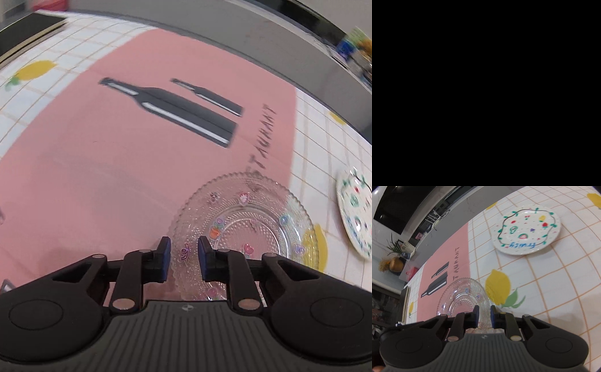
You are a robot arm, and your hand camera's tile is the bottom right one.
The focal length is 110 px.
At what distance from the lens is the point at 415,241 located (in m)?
1.543

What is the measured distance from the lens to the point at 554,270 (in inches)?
5.19

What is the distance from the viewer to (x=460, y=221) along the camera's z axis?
1.195m

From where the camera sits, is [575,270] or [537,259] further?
[537,259]

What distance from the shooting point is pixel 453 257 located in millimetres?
305

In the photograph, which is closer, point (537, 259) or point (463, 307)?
point (537, 259)

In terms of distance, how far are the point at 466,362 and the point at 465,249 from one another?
280 millimetres

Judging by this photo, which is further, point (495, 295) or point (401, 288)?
point (401, 288)

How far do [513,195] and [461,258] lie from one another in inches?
10.65

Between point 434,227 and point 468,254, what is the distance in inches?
51.01

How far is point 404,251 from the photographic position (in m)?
1.523

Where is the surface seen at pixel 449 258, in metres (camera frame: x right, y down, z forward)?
(-0.111, -0.076, 0.319)

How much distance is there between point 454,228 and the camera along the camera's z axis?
4.156 ft

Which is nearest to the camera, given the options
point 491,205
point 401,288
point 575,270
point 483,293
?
point 575,270

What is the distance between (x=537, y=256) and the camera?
15.4 centimetres

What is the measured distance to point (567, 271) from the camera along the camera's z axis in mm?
118

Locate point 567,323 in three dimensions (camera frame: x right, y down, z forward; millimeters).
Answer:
(104, 51, 98)

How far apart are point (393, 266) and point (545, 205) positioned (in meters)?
2.435

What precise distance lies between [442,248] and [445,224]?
1.056 metres

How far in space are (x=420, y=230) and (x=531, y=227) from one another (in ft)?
6.064

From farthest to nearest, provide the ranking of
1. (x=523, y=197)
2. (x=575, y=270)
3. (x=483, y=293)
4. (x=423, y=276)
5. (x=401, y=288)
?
(x=401, y=288) → (x=423, y=276) → (x=523, y=197) → (x=483, y=293) → (x=575, y=270)

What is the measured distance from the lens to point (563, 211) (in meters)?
0.141

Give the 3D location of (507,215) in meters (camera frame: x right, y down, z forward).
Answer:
(0.054, -0.158, 0.215)
